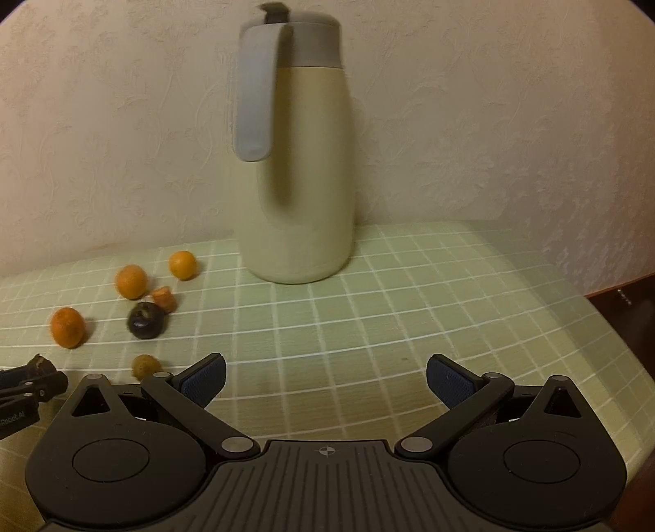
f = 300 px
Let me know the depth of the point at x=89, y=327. 0.254 metres
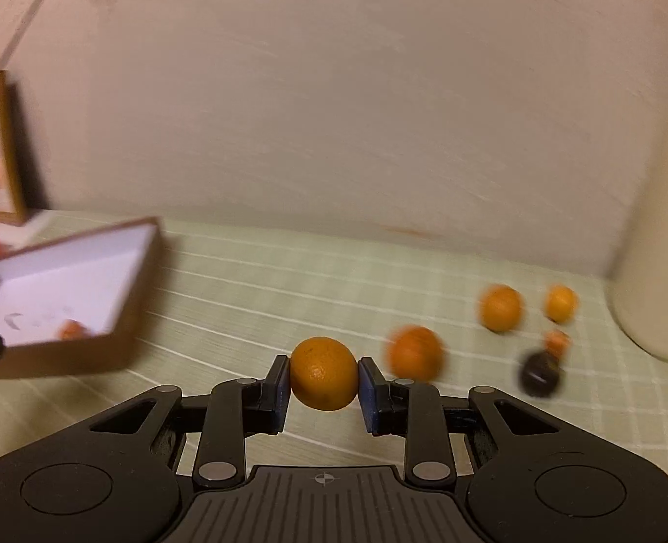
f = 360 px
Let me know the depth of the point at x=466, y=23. 0.261 metres
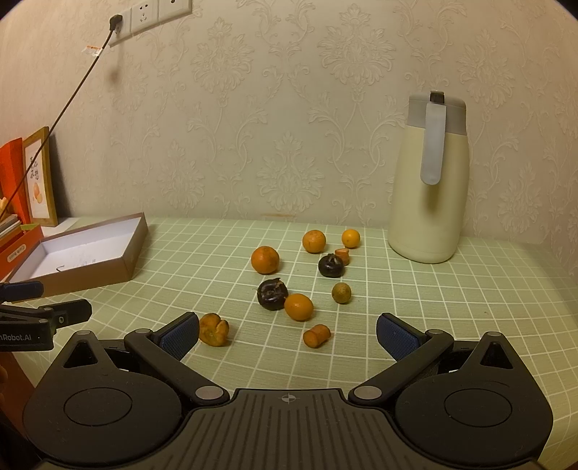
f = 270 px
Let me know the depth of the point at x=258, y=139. 0.496 metres
